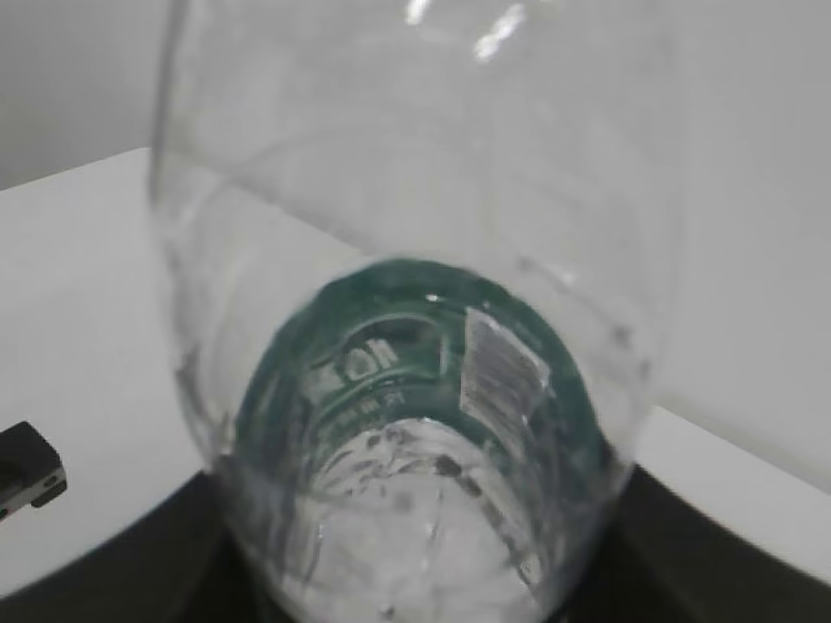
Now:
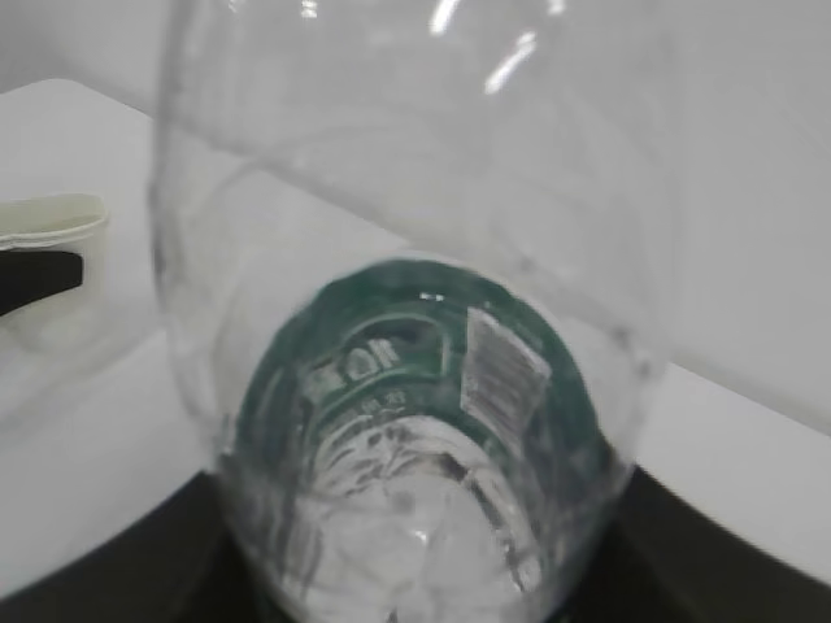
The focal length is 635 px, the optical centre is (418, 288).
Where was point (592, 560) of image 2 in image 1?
on the gripper
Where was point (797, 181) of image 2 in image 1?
out of view
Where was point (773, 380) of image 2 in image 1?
out of view
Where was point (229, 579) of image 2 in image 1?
on the gripper
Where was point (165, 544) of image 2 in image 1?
on the gripper
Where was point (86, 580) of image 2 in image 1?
on the gripper
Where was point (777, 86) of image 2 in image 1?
out of view
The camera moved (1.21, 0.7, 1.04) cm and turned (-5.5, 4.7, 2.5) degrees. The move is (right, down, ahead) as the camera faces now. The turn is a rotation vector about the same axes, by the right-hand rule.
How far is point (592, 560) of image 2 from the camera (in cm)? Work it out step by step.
In image 1: it moves with the camera, so can't triangulate
Estimated depth ≈ 9.1 cm
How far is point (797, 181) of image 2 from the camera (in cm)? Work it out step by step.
In image 1: out of view, so can't triangulate
Estimated depth ≈ 39.9 cm
